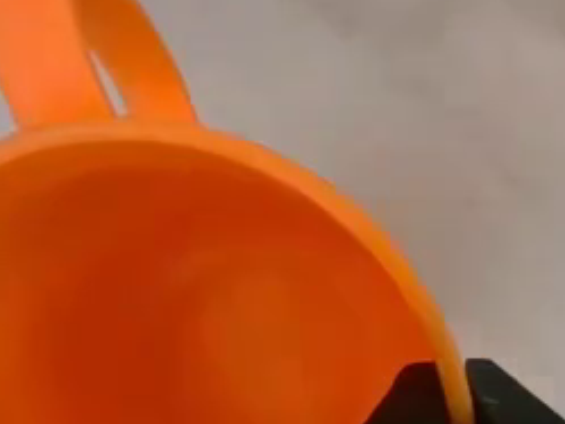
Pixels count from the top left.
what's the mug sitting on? a pale greyish surface
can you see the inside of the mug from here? yes, the camera is looking down into it.
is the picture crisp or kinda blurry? it's pretty blurry, with soft edges and little fine detail.
What is the distance between the camera and the handle at (x=78, y=35)? Around 108 mm.
How far from the camera would you say the small orange mug at (x=100, y=372) is? The camera is 138 mm from the small orange mug at (x=100, y=372).
